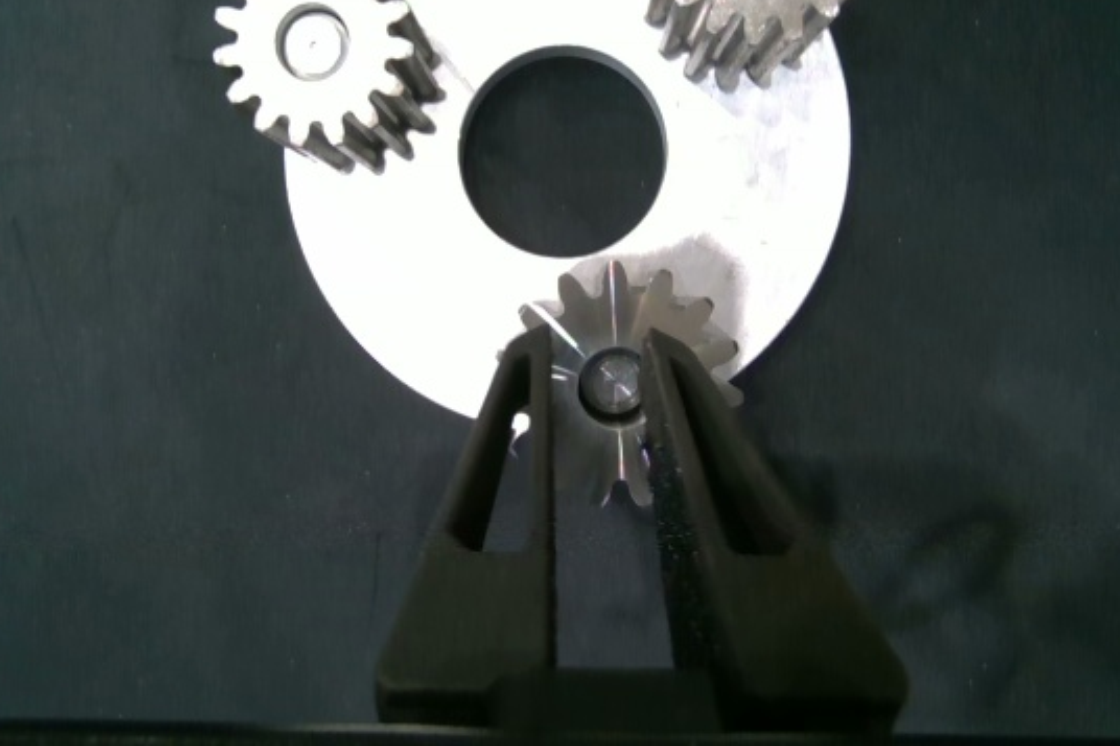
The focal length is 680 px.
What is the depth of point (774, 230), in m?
0.169
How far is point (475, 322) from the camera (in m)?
0.173
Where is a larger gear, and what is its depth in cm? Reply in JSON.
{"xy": [600, 324], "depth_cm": 14.3}
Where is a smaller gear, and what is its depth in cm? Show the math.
Pixel: (331, 55)
Edge pixels: (235, 83), (435, 83)
Span in pixels = 435 - 235 = 200 px
True span ≈ 4.4 cm
Distance from the camera = focal length × true span / span in pixels = 680 × 4.4 / 200 = 15.0 cm
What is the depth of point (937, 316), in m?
0.174
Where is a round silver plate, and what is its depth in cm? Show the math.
Pixel: (427, 283)
Edge pixels: (291, 204), (841, 204)
Span in pixels = 841 - 291 = 550 px
True span ≈ 13.8 cm
Distance from the camera = focal length × true span / span in pixels = 680 × 13.8 / 550 = 17.1 cm
